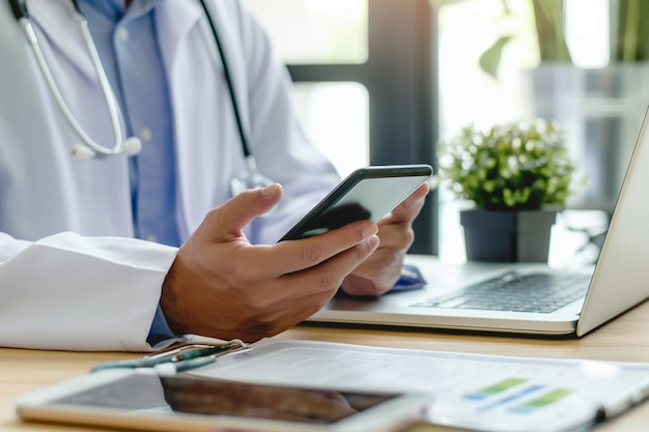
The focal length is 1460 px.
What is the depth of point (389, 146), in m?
2.30
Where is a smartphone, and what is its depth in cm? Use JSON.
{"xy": [361, 198], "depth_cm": 113.0}
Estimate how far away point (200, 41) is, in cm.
176.8
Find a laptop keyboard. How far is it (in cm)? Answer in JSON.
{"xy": [515, 293], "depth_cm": 137.1}
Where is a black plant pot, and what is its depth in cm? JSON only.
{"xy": [507, 235], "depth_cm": 167.8}
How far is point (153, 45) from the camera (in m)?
1.71
